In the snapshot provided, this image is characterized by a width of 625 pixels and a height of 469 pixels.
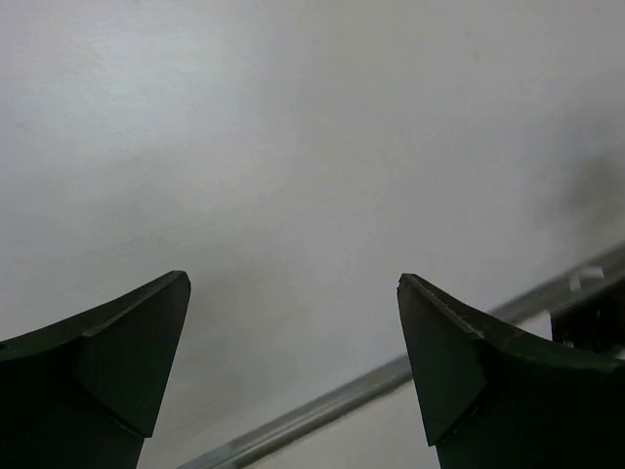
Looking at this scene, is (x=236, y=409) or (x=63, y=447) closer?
(x=63, y=447)

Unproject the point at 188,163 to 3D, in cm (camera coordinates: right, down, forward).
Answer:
(-8.8, -5.7, 29.1)

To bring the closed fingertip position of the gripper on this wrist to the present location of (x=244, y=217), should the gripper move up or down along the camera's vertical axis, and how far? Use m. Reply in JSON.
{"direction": "up", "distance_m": 0.034}

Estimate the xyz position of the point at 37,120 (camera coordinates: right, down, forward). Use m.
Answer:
(-0.177, -0.078, 0.251)

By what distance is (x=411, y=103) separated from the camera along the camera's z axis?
36.0 cm

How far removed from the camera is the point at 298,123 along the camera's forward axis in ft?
1.050

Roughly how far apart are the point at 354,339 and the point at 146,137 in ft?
0.832

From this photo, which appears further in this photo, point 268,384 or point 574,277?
point 574,277

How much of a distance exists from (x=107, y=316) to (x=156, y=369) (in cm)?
3.1

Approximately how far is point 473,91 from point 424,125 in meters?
0.071

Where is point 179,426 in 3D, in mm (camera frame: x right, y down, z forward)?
(-104, 156, 316)

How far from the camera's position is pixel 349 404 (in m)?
0.375

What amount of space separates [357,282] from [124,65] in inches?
10.20

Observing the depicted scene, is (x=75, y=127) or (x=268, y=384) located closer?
(x=75, y=127)

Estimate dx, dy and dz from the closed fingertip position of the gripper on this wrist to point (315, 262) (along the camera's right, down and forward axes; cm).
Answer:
(1.5, 0.5, 19.4)

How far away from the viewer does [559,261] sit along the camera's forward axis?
47.5 centimetres

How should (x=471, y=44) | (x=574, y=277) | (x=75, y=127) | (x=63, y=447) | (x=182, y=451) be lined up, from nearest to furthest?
(x=63, y=447)
(x=75, y=127)
(x=182, y=451)
(x=471, y=44)
(x=574, y=277)

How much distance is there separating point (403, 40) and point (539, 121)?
0.199m

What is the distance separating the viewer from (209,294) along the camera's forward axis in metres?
0.310

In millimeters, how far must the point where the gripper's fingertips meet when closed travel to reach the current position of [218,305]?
182

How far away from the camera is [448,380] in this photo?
0.322ft

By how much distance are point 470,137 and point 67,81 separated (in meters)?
0.357

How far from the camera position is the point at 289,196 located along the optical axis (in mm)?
326

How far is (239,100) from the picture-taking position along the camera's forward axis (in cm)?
30.0

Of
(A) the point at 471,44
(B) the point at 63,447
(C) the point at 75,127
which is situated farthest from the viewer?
(A) the point at 471,44

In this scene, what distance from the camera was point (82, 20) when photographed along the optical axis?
0.832ft

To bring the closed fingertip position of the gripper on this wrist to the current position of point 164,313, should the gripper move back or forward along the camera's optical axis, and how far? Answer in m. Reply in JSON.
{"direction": "back", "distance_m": 0.022}
